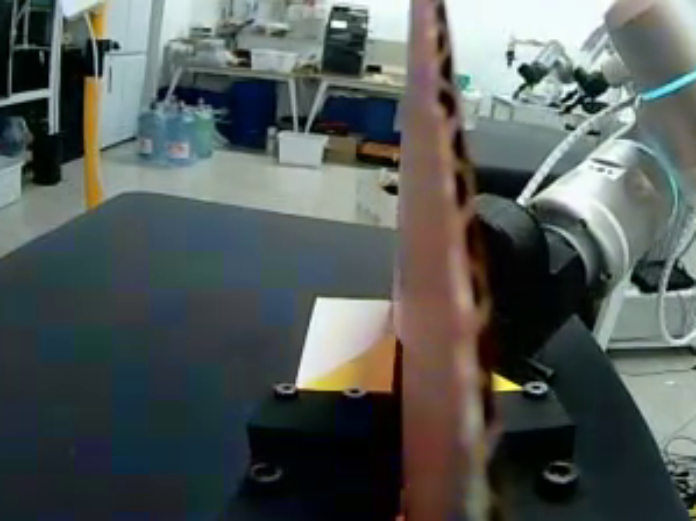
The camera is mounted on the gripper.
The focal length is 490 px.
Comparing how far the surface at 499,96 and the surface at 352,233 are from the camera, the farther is the surface at 499,96.
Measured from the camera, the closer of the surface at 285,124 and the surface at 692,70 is the surface at 692,70.
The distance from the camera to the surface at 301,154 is 4.07 meters.
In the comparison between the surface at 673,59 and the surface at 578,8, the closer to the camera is the surface at 673,59.
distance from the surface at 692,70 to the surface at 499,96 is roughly 4.54 meters
